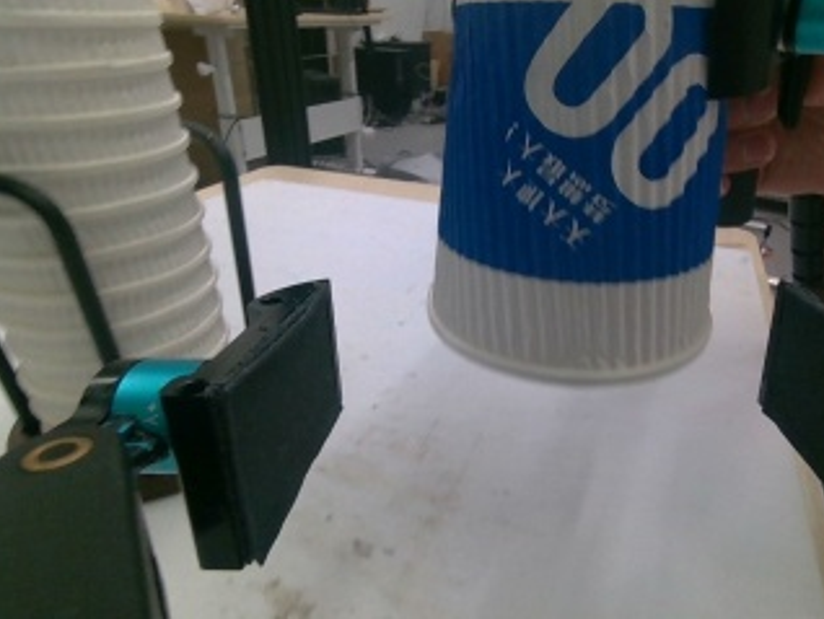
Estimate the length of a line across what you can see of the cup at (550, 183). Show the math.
Real span ≈ 6.0 cm
Endpoints: (443, 176), (717, 196)
Span in pixels = √((717 - 443)² + (196 - 176)²) = 275 px
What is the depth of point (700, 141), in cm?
11.2
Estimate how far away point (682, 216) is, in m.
0.115
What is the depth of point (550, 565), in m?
0.204
